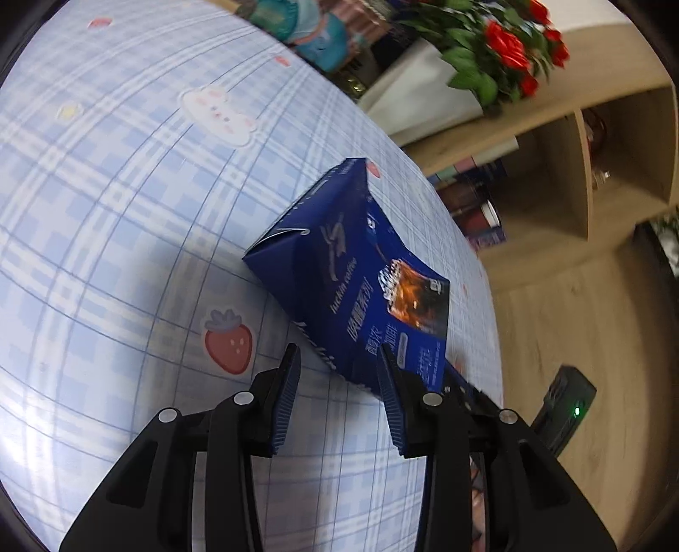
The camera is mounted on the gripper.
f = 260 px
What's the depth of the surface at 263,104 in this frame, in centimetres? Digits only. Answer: 18.0
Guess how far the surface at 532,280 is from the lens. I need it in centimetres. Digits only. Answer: 65.0
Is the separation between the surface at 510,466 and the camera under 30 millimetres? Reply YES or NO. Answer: NO
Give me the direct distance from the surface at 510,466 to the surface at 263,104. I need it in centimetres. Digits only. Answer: 26.3
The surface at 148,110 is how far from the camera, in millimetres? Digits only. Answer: 101
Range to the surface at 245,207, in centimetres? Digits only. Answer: 14.2
